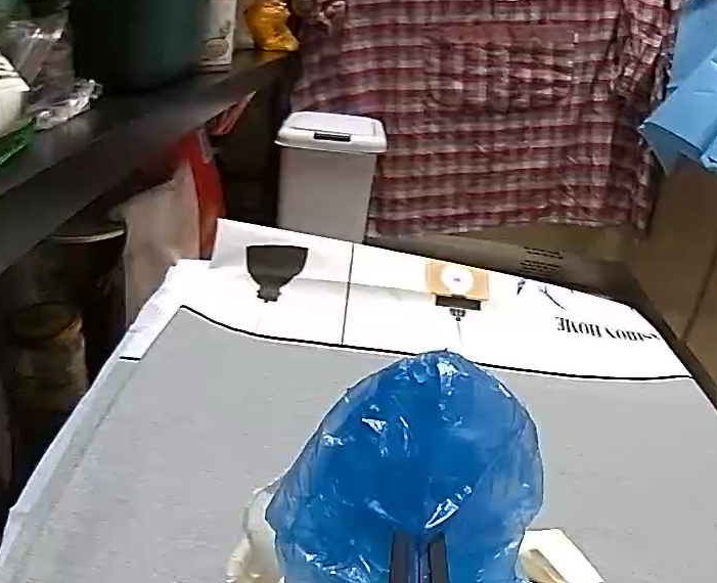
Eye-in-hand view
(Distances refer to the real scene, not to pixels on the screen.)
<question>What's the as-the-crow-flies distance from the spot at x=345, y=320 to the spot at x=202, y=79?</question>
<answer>38.2 centimeters</answer>
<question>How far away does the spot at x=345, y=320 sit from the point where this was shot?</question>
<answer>52.3 centimeters</answer>
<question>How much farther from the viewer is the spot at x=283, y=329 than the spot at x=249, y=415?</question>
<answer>10.9 centimeters</answer>
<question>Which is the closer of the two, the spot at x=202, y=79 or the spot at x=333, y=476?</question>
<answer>the spot at x=333, y=476</answer>
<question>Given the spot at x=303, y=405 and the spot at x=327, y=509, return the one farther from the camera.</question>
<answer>the spot at x=303, y=405</answer>
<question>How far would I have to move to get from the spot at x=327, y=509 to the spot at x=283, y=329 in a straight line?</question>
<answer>37.4 centimeters</answer>
